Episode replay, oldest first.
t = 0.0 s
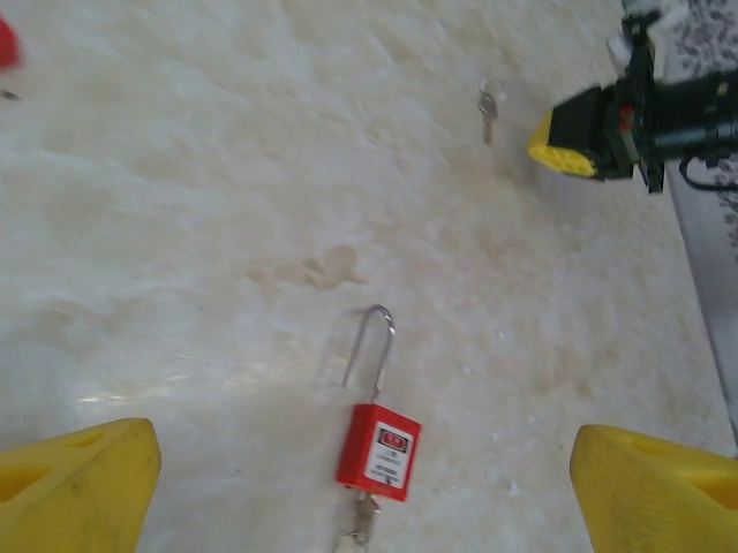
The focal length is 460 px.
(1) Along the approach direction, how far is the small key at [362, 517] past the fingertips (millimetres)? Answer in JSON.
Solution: {"answer_mm": 101}
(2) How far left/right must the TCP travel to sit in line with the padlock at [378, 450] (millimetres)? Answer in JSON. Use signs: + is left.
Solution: {"left_mm": -8}
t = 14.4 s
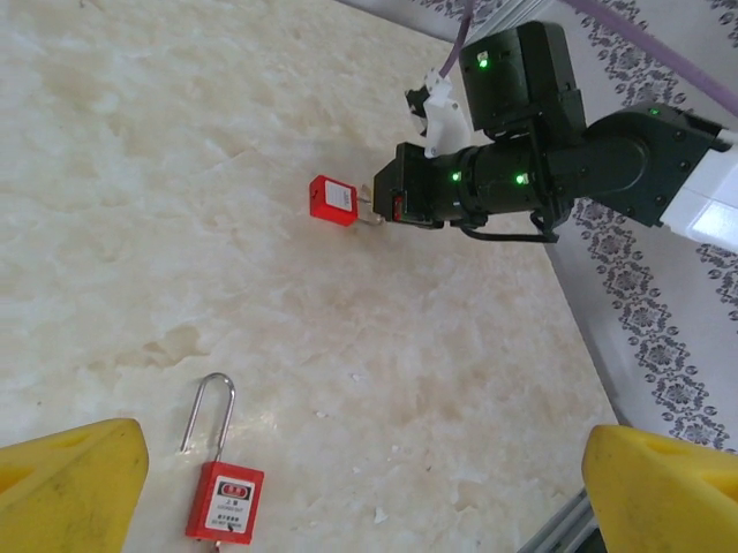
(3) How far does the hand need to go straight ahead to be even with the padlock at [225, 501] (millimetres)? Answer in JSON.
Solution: {"answer_mm": 128}
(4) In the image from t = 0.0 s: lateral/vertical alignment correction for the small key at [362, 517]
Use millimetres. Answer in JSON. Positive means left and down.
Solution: {"left_mm": 1, "down_mm": 161}
